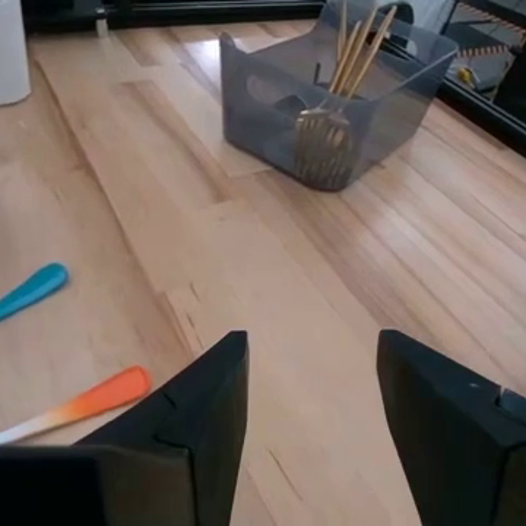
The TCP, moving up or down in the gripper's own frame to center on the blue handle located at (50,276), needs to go 4.5 cm down.
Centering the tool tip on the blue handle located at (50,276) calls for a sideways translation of 13.9 cm to the left.
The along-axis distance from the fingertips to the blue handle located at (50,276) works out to 15.3 cm.
